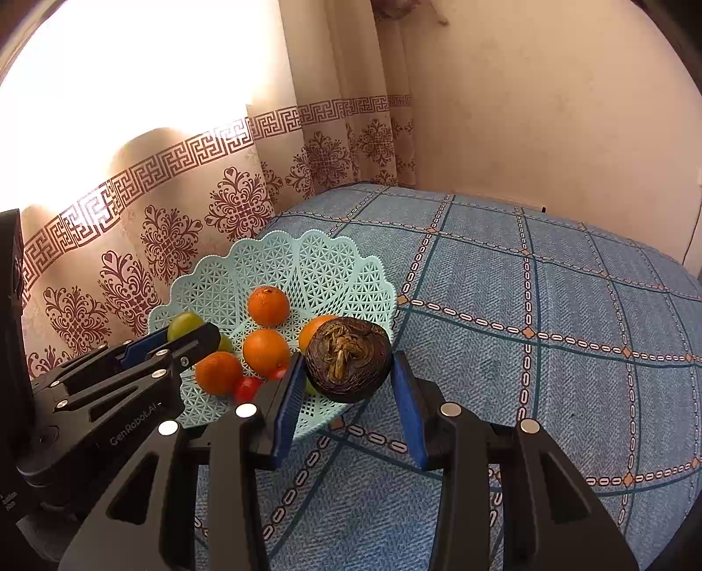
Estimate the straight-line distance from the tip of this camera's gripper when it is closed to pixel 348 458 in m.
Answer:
0.080

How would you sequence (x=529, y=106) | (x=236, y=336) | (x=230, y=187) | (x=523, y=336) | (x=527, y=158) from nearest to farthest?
(x=523, y=336) < (x=236, y=336) < (x=230, y=187) < (x=529, y=106) < (x=527, y=158)

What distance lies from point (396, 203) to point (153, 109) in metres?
0.431

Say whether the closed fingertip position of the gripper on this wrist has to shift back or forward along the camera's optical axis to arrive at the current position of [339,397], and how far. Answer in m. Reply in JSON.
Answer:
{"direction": "back", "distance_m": 0.021}

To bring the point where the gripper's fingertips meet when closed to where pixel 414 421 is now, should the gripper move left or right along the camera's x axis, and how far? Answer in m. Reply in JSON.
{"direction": "right", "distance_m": 0.020}

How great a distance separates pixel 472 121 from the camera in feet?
2.703

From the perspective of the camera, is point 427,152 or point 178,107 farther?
point 427,152

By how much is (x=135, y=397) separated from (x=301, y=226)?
0.345 metres

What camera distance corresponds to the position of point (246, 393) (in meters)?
0.177

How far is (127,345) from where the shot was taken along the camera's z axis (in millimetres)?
124

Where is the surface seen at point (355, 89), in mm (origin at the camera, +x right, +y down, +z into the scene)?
(16, -538, 583)

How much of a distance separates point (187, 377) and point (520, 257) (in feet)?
1.242

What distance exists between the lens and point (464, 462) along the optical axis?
55mm

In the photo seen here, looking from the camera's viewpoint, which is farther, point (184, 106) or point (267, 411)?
point (184, 106)

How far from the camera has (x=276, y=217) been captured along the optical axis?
0.433m

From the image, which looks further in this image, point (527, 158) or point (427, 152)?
point (427, 152)

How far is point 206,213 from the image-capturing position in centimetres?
39.6

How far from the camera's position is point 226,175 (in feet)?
1.183

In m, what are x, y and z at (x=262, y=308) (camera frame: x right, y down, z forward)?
(-0.077, 0.017, 0.231)

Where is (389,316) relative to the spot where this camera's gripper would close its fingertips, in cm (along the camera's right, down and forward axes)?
(2.7, -1.8, 5.5)

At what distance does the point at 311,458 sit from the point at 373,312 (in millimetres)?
120

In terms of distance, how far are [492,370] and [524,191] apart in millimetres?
1034

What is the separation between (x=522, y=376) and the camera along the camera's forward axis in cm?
18.0

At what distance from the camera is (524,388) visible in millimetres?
172

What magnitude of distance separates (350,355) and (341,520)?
0.385 ft

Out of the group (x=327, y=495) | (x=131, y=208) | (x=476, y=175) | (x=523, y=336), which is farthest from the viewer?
(x=476, y=175)

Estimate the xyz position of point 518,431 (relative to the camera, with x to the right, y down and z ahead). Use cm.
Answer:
(5.3, 4.4, 6.4)
